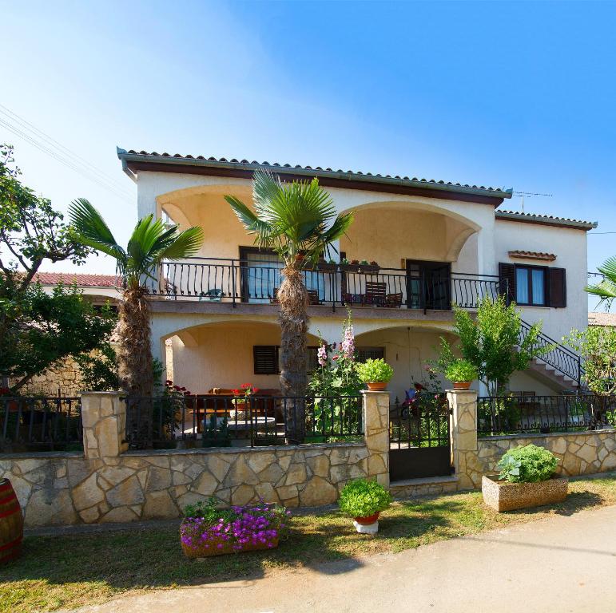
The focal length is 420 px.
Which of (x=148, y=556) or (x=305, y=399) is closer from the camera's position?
(x=148, y=556)

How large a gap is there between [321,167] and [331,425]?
6.40 metres

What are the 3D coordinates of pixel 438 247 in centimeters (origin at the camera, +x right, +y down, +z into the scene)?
(418, -191, 1359)

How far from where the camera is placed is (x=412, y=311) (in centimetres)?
1055

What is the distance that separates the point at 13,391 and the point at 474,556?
24.3 ft

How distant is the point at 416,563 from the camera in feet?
14.1

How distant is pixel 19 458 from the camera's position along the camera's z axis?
5305 mm

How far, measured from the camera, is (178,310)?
29.5 feet

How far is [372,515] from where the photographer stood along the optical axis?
492cm

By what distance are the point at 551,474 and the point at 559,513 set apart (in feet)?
1.78

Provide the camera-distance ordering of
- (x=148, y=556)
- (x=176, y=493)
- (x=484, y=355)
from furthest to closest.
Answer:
(x=484, y=355) > (x=176, y=493) > (x=148, y=556)

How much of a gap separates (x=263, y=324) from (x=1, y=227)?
18.8 feet

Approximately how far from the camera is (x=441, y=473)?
6.51 meters

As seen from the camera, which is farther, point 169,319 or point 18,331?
point 169,319

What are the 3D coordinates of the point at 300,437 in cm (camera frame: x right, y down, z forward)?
(-12, 199, 646)

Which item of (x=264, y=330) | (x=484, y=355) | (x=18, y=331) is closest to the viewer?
(x=18, y=331)

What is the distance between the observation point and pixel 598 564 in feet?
14.0

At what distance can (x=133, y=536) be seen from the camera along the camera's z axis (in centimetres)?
502

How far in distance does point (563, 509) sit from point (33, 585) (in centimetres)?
630

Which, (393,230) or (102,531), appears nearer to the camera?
(102,531)

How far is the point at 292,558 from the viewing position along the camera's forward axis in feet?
14.6

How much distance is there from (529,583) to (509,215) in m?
10.9

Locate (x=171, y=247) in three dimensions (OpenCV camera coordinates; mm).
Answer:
(-2261, -972, 7004)
